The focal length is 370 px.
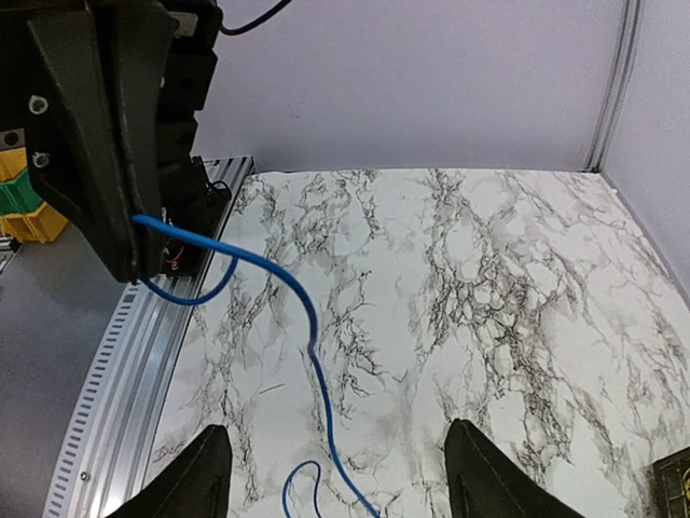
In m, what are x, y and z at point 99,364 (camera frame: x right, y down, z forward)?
(-0.303, 0.138, 0.399)

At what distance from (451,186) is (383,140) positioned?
170 millimetres

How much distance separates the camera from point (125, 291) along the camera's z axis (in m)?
0.485

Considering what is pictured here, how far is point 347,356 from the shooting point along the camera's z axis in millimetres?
392

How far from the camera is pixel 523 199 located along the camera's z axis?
1.843ft

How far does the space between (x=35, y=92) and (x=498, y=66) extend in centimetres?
67.6

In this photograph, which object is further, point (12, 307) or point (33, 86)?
point (12, 307)

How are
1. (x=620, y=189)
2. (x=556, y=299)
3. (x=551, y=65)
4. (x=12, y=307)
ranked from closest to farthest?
(x=556, y=299) → (x=12, y=307) → (x=551, y=65) → (x=620, y=189)

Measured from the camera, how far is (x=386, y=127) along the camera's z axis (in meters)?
0.668

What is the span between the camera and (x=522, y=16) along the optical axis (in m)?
0.487

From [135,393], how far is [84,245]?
0.355 meters

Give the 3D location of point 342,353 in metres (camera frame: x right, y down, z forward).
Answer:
(0.007, 0.105, 0.395)

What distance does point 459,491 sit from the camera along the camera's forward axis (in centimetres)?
8.6

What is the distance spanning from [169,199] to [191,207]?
0.141ft

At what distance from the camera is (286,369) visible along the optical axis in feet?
1.267

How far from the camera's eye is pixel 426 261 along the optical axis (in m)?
0.481

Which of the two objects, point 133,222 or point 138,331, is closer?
point 133,222
